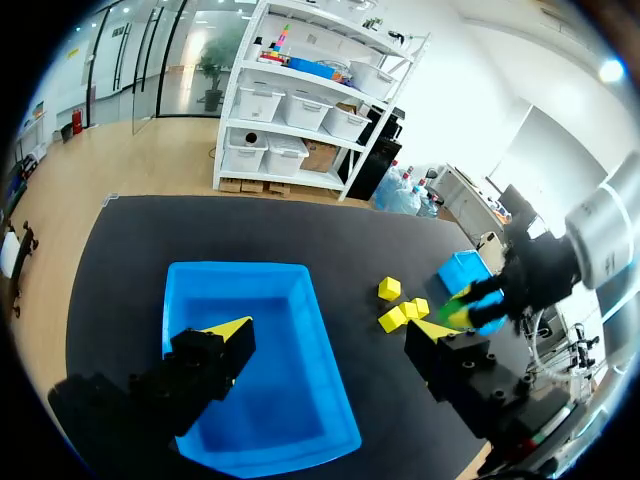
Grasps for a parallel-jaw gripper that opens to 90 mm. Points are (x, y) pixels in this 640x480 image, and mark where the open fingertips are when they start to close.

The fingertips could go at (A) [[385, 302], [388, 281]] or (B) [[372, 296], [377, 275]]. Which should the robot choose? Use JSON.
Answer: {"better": "A", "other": "slips"}

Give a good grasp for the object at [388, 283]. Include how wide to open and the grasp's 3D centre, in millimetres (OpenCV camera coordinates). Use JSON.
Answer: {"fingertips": [[373, 281], [400, 300]], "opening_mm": 64, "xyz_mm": [108, 88, 379]}

